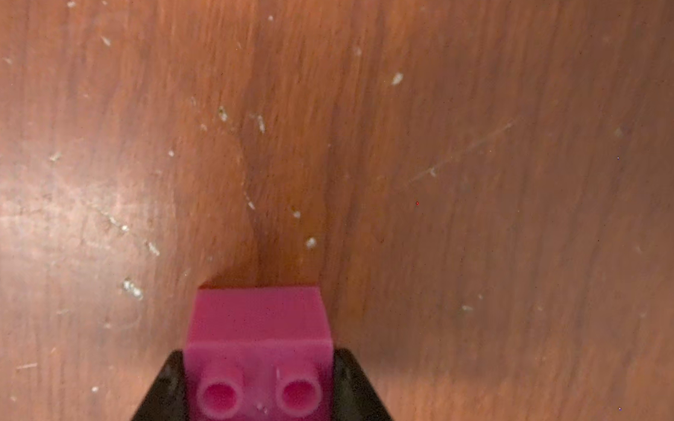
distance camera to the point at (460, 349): 13.0 cm
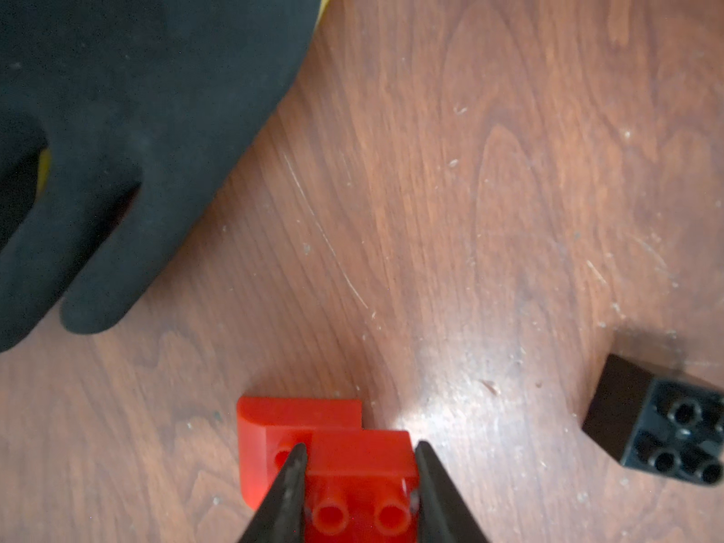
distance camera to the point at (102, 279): 9.1 cm
